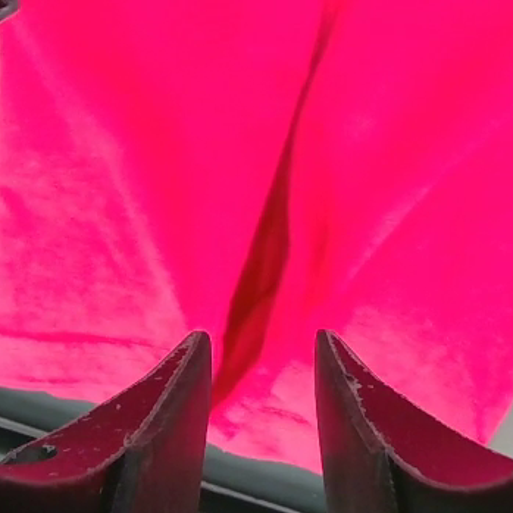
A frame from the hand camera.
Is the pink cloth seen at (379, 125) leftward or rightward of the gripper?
Right.

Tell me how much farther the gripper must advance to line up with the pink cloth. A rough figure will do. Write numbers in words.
Three inches.

